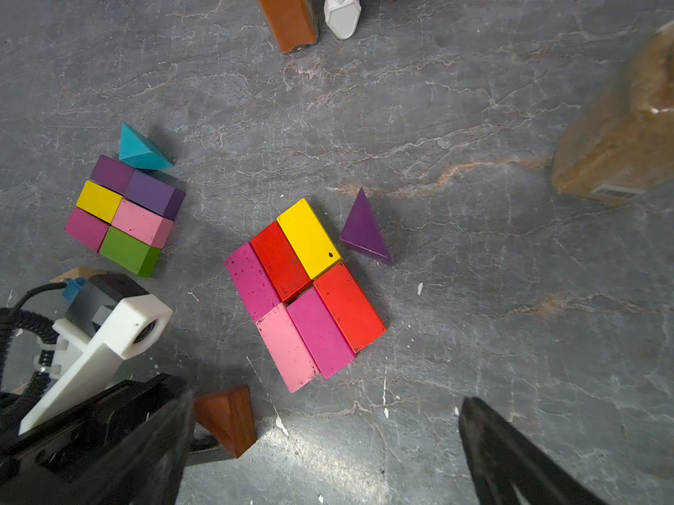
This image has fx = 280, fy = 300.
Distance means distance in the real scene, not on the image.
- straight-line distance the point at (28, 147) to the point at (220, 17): 30.6cm
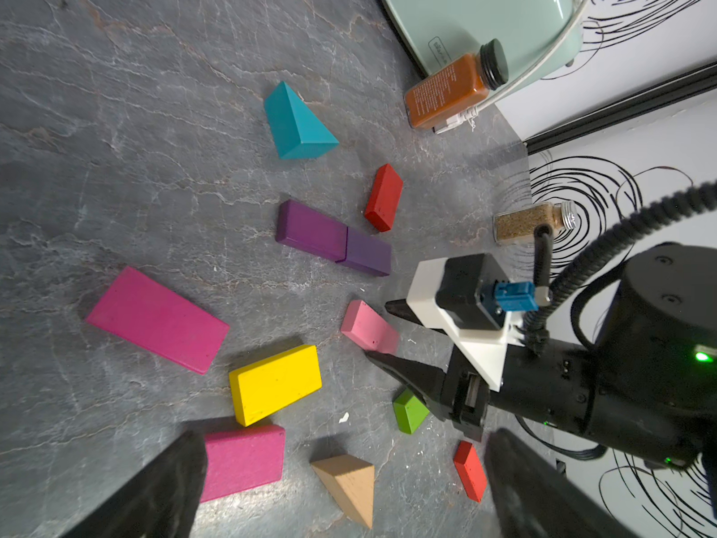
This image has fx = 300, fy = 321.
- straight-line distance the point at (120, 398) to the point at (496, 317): 19.4cm
